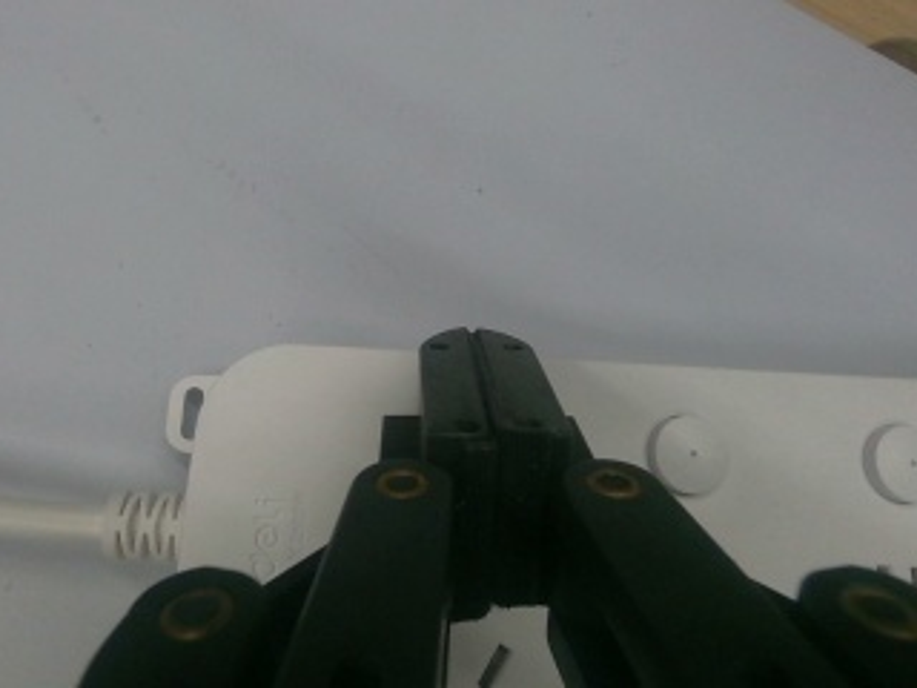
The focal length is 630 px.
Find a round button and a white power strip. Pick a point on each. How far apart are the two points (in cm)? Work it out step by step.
Round button: at (904, 457), depth ≈ 11.7 cm
White power strip: at (841, 468), depth ≈ 11.7 cm
Difference in the image plane ≈ 1.2 cm
Depth difference = 11.7 - 11.7 = 0.0 cm
Distance = √(difference in the image plane² + depth difference²) = √(1.2² + 0.0²) = 1.2 cm
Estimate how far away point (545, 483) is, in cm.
7.4
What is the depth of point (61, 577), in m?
0.130
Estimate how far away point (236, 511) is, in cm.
10.6
